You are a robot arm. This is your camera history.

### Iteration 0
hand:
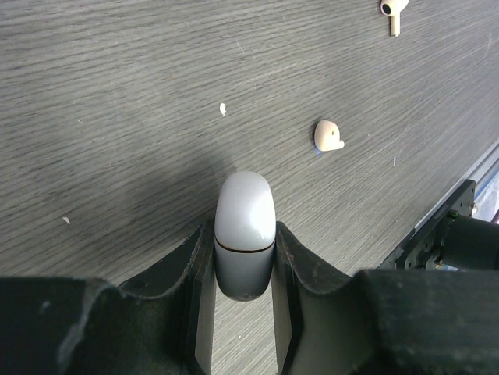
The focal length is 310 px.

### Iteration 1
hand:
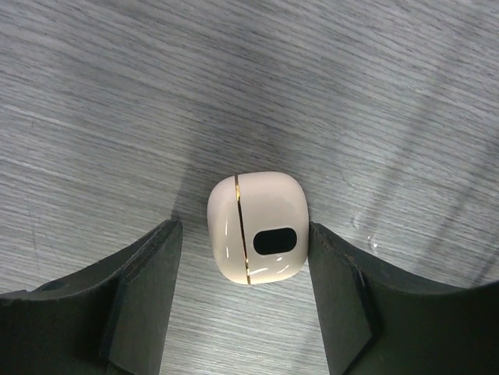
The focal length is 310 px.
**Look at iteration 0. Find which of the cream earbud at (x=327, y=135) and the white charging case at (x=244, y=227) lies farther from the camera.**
The cream earbud

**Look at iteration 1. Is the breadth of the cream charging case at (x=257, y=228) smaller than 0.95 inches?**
Nope

